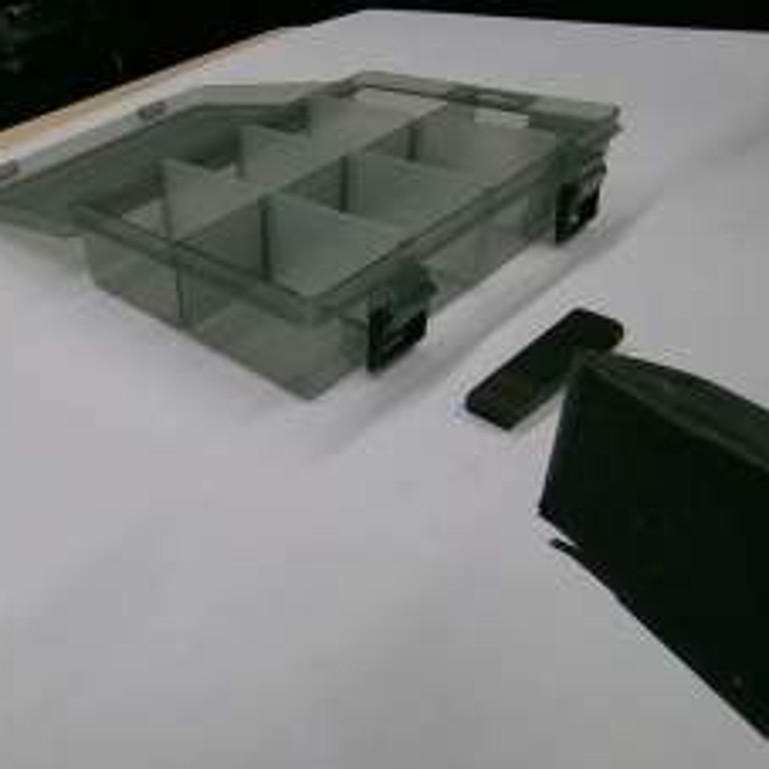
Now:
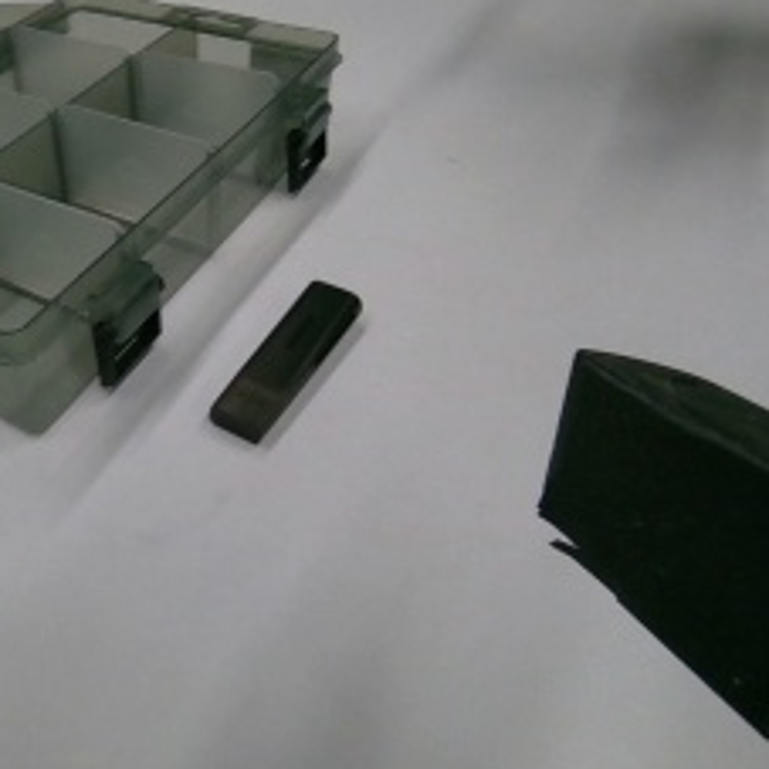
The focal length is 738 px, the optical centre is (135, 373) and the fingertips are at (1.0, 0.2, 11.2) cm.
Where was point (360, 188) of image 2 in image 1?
[629, 245]
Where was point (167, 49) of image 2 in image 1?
[449, 115]
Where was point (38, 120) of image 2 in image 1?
[332, 160]
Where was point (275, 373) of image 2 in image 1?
[533, 374]
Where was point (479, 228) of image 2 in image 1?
[758, 286]
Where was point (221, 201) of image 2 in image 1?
[489, 243]
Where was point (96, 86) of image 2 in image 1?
[383, 140]
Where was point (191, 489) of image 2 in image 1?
[444, 454]
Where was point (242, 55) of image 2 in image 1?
[519, 123]
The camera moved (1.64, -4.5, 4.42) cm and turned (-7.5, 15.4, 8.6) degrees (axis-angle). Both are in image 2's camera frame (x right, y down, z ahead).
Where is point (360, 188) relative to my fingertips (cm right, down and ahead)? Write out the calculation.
Match in image 1: (629, 245)
Lens distortion: small
Without the rotation = (629, 245) rotated by (7.5, -15.4, -8.6) degrees = (364, 112)
Shift in y = 112 - 188 = -76 px
Pixels from centre = 112 - 373 = -261 px
Depth = (focal length * move down - pixels from centre * move ahead) / shift = (738 * (-4.5) - (-261) * 4.42) / (-76) = (-3321 - (-1153.62)) / (-76) = -2167.38 / (-76) = 28.5 cm
Right of the camera = (x - centre x) * depth / focal length = (360 - 135) * 28.5 / 738 = 8.7 cm
Down from the camera = (y - centre y) * depth / focal length = (188 - 373) * 28.5 / 738 = -7.1 cm
Offset = (right, down, depth) - fingertips = (8.7, -7.1, 28.5) - (1.0, 0.2, 11.2) = (7.7, -7.3, 17.3) cm
Between the fingers? no
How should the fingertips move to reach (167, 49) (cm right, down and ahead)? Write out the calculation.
Match in image 1: (449, 115)
Lens distortion: small
Without the rotation = (449, 115) rotated by (7.5, -15.4, -8.6) degrees = (198, -7)
Shift in y = -7 - 49 = -56 px
Pixels from centre = -7 - 373 = -380 px
Depth = (focal length * move down - pixels from centre * move ahead) / shift = (738 * (-4.5) - (-380) * 4.42) / (-56) = (-3321 - (-1679.6)) / (-56) = -1641.4 / (-56) = 29.3 cm
Right of the camera = (x - centre x) * depth / focal length = (167 - 135) * 29.3 / 738 = 1.3 cm
Down from the camera = (y - centre y) * depth / focal length = (49 - 373) * 29.3 / 738 = -12.9 cm
Offset = (right, down, depth) - fingertips = (1.3, -12.9, 29.3) - (1.0, 0.2, 11.2) = (0.3, -13.1, 18.1) cm
Between the fingers? no
